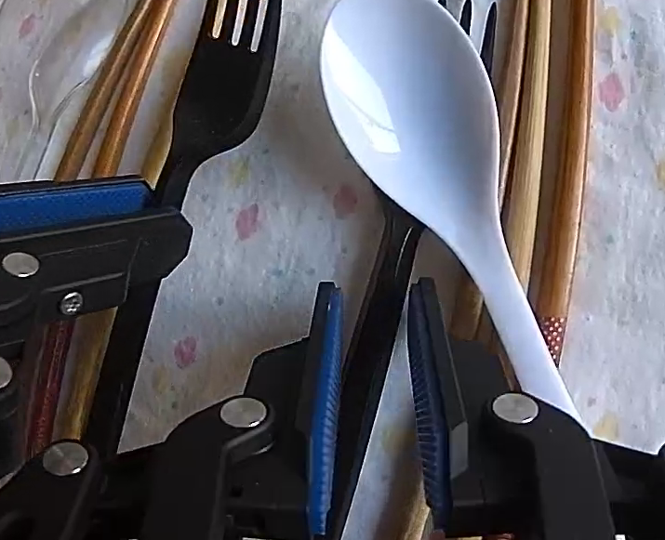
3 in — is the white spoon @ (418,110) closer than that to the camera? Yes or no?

no

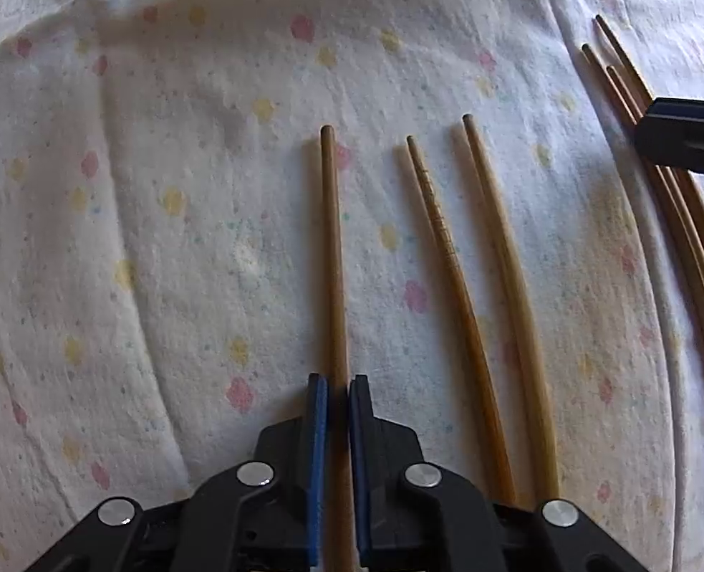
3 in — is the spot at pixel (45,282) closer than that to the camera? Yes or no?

no

